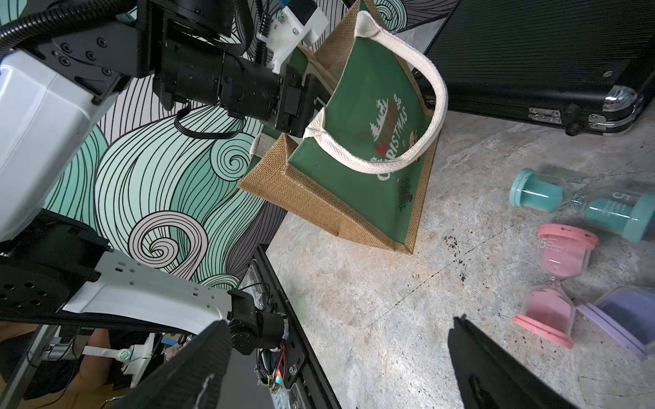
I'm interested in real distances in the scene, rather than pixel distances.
<question>What is the distance between pixel (150,142) and pixel (270,168), measured point to point?</question>
<answer>43.0 cm.</answer>
<question>What is the direct line distance between pixel (564,295) and pixel (216,178)?</question>
<answer>69.7 cm.</answer>
<question>which one closer to camera, pixel (270,168) or pixel (216,178)?</question>
<answer>Pixel (270,168).</answer>
<question>Between pixel (470,85) and pixel (564,295), which is at greater depth?</question>
<answer>Pixel (470,85).</answer>
<question>I'd like the distance from the camera to pixel (180,47).</question>
<answer>21.2 cm.</answer>
<question>between pixel (150,142) and pixel (407,74) which is further from camera</question>
<answer>Pixel (150,142).</answer>
